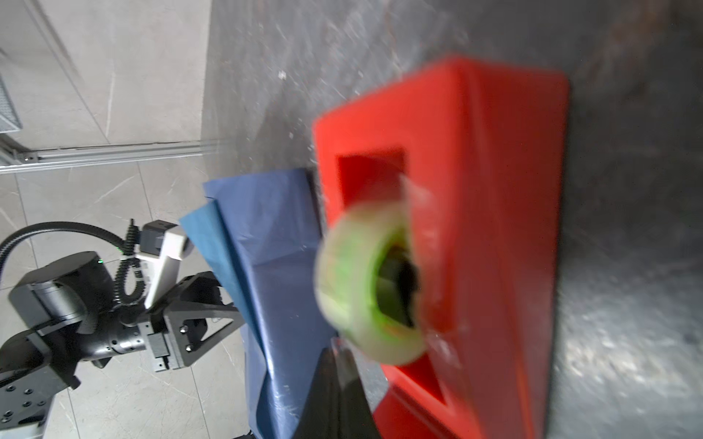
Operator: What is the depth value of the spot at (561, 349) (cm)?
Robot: I'd estimate 10.2 cm.
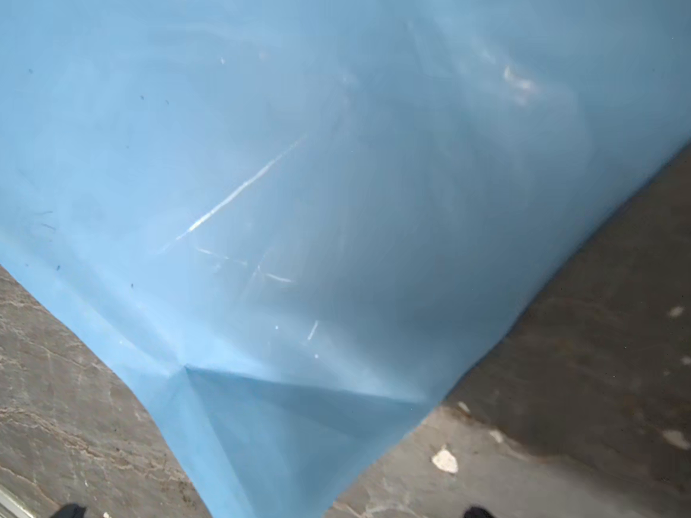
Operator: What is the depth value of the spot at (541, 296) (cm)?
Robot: I'd estimate 11.3 cm.
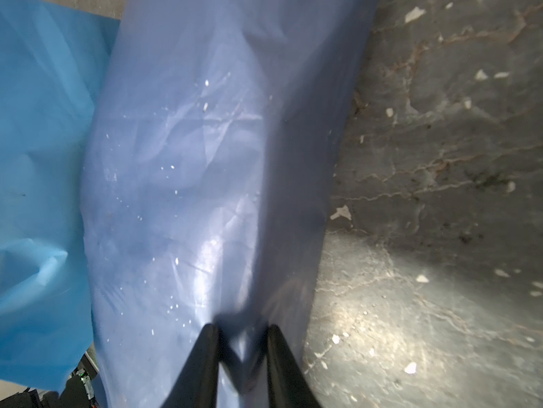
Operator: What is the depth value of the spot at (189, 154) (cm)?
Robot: I'd estimate 8.0 cm.
